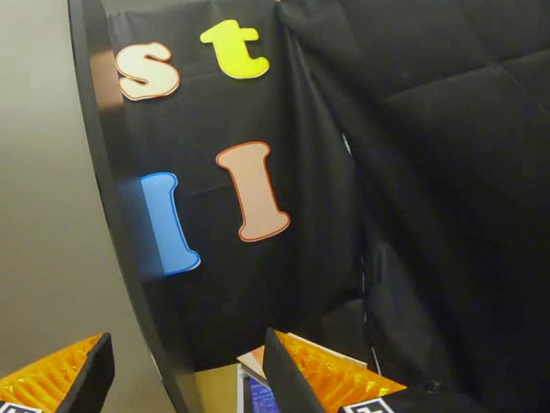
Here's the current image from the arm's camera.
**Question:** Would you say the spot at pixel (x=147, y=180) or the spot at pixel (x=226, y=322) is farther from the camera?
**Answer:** the spot at pixel (x=226, y=322)

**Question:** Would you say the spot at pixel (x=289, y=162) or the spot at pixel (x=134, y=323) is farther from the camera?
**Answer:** the spot at pixel (x=289, y=162)

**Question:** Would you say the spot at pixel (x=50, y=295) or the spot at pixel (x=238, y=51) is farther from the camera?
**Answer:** the spot at pixel (x=238, y=51)

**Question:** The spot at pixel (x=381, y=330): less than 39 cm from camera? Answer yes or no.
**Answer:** no

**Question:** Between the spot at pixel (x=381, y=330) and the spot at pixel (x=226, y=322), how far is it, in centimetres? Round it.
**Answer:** 49 cm

